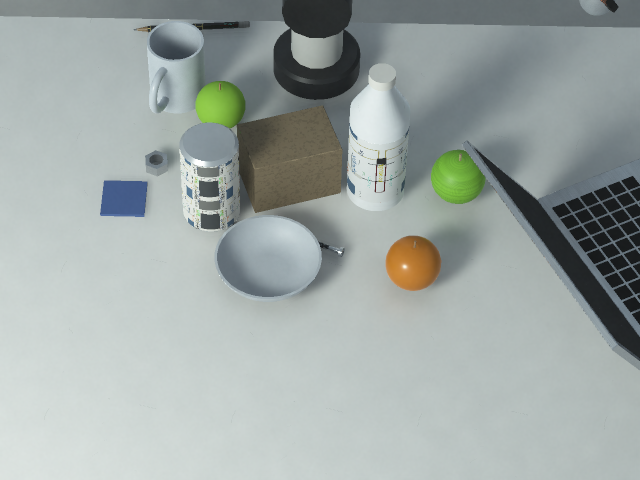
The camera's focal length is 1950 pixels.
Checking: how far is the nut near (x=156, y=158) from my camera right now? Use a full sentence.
In this image, the depth of the nut near (x=156, y=158) is roughly 2.30 m.
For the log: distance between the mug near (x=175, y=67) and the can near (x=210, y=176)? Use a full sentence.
The mug near (x=175, y=67) and the can near (x=210, y=176) are 0.19 m apart.
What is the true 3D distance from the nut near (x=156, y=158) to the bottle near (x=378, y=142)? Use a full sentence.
The nut near (x=156, y=158) and the bottle near (x=378, y=142) sit about 0.29 m from each other.
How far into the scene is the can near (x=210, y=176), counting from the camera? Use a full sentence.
The range from the camera to the can near (x=210, y=176) is 2.16 m.
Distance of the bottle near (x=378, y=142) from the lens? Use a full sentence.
The bottle near (x=378, y=142) has a depth from the camera of 2.17 m.
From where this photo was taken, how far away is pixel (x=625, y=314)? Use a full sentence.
Pixel (x=625, y=314) lies at roughly 2.16 m from the camera.
